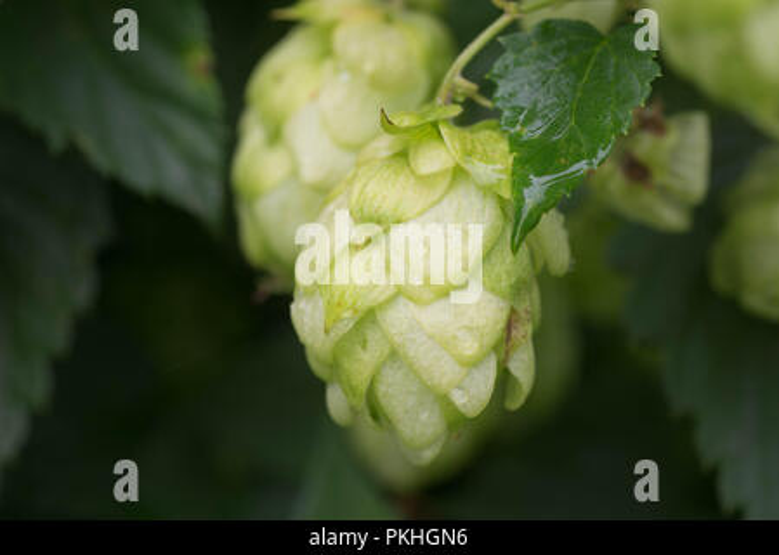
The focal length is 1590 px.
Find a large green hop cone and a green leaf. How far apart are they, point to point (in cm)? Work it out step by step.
Large green hop cone: at (431, 313), depth ≈ 18.1 cm
Green leaf: at (564, 106), depth ≈ 18.7 cm
Offset across the image ≈ 2.9 cm
Depth offset = 18.7 - 18.1 = 0.6 cm
Straight-line distance = sqrt(offset across the image^2 + depth offset^2) = sqrt(2.9^2 + 0.6^2) = 3.0 cm
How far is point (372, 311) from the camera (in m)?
0.18
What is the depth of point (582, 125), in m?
0.18
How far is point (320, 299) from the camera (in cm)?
18.8
